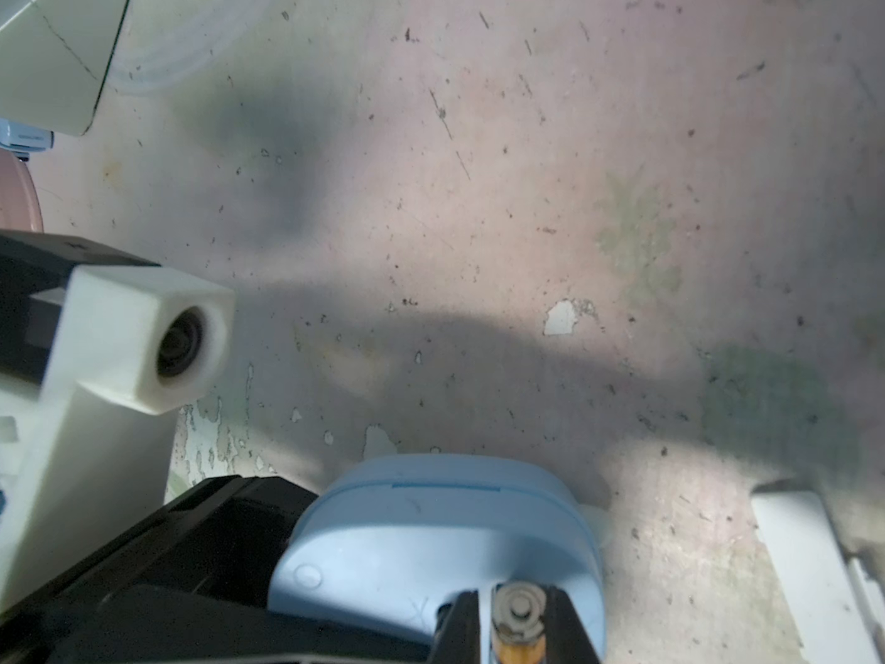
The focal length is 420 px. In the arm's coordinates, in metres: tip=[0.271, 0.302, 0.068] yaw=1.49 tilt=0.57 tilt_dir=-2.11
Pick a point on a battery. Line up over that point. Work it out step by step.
Battery: at (519, 634)
Where the gripper would land: (585, 497)
Error right in the picture ≈ 0.011 m (measured parallel to the ground, though from here the point appears left of the landing spot)
Error up in the picture ≈ 0.009 m (measured parallel to the ground, though from here the point appears below the landing spot)
Picture right, in the arm's axes = (cos(yaw), sin(yaw)) = (cos(1.49), sin(1.49)) = (0.081, 0.997)
Picture up, in the arm's axes = (-sin(yaw), cos(yaw)) = (-0.997, 0.081)
Move = error right * picture right + error up * picture up = 0.011 * (0.081, 0.997) + 0.009 * (-0.997, 0.081) = (-0.008, 0.012) m
Target = tip + move = (0.271, 0.302) + (-0.008, 0.012) = (0.263, 0.314) m
Length of the move = sqrt((-0.008)^2 + 0.012^2) = 0.014 m
Already lined up (within 0.02 m)? 0.014 < 0.02, so yes
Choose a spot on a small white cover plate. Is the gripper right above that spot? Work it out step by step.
Small white cover plate: at (819, 589)
Where the gripper would land: (585, 497)
Error right in the picture ≈ 0.065 m
Error up in the picture ≈ -0.007 m
Picture right, in the arm's axes = (cos(yaw), sin(yaw)) = (cos(1.49), sin(1.49)) = (0.081, 0.997)
Picture up, in the arm's axes = (-sin(yaw), cos(yaw)) = (-0.997, 0.081)
Move = error right * picture right + error up * picture up = 0.065 * (0.081, 0.997) + (-0.007) * (-0.997, 0.081) = (0.012, 0.064) m
Target = tip + move = (0.271, 0.302) + (0.012, 0.064) = (0.283, 0.366) m
Length of the move = sqrt(0.012^2 + 0.064^2) = 0.065 m
Lined up (within 0.02 m)? 0.065 >= 0.02, so no
